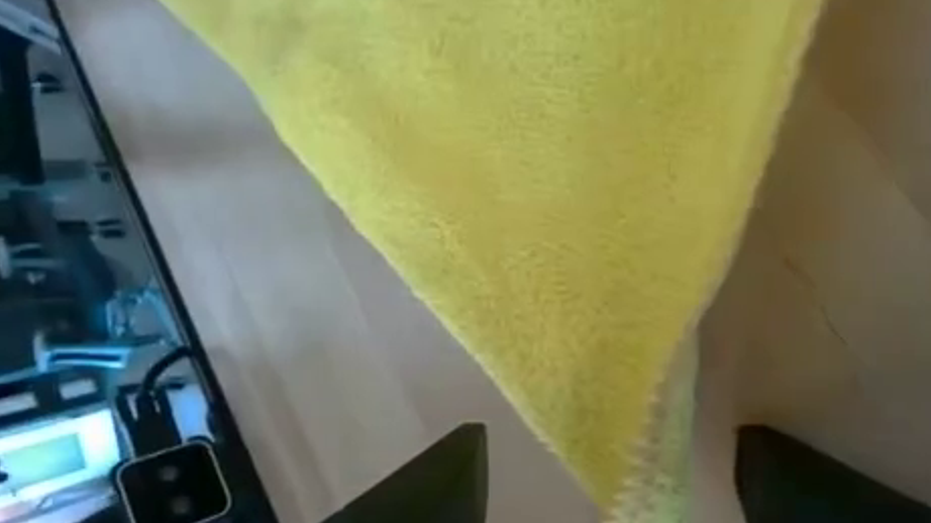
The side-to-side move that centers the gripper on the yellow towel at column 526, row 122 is 0.7in left.
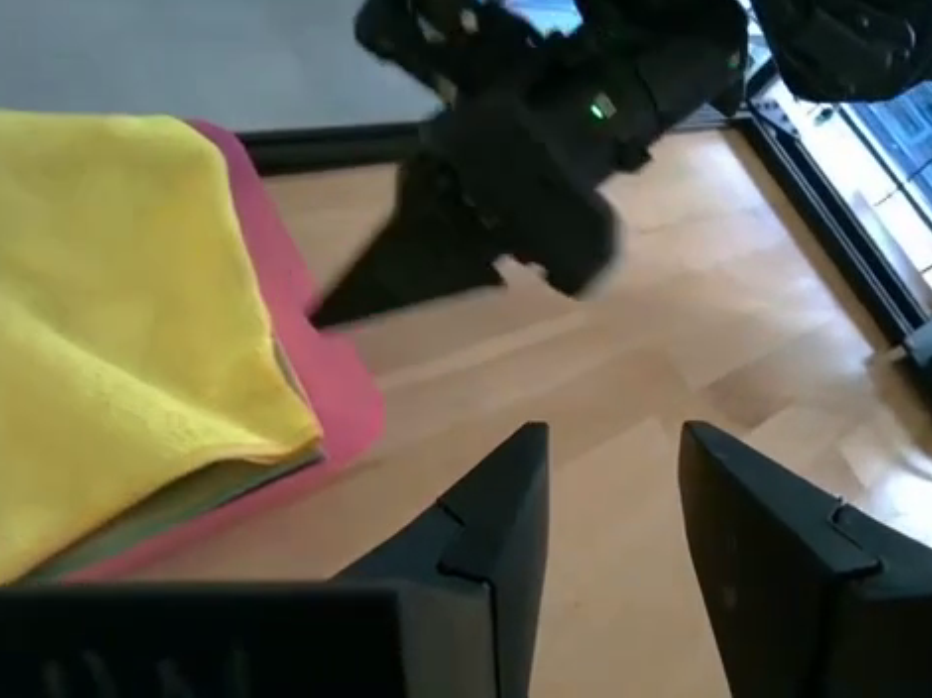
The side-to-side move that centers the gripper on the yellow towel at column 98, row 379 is 7.3in left.
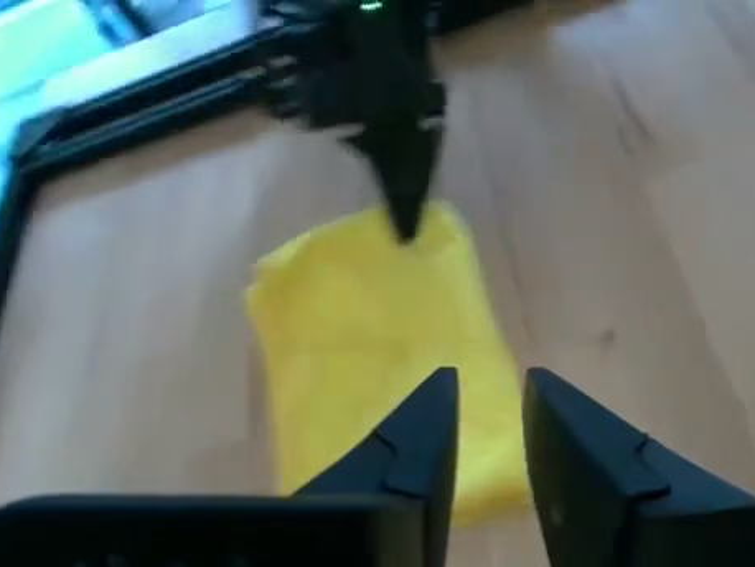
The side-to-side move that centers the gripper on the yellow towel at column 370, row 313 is 2.4in left.
